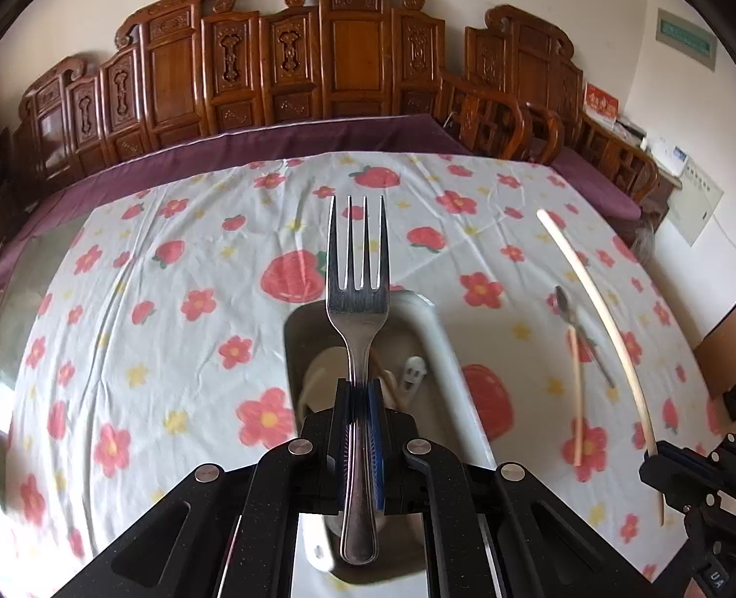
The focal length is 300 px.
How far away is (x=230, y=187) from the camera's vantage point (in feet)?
1.462

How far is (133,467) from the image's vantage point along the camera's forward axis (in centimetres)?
17.8

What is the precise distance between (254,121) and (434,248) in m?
0.983

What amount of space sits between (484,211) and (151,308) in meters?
0.485

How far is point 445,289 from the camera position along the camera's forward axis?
329 mm

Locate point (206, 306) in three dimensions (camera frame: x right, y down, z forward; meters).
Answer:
(-0.175, 0.007, 0.295)

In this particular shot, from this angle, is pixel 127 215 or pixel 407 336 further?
pixel 127 215

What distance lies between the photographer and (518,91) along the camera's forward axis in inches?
39.17

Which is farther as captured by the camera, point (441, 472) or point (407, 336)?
point (407, 336)

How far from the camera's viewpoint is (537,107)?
0.644 metres

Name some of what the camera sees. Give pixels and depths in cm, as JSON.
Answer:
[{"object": "steel fork", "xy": [359, 305], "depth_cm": 14.2}, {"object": "grey utensil tray", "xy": [430, 333], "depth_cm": 25.2}]

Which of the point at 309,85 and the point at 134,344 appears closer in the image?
the point at 134,344

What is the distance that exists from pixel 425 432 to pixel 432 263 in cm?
19.8

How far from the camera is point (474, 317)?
30.8 cm

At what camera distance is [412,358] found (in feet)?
0.877

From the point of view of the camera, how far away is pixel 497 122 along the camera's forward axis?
29.20 inches

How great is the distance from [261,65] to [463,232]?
1.009 metres

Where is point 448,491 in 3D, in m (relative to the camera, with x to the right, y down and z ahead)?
(0.019, 0.044, 0.058)
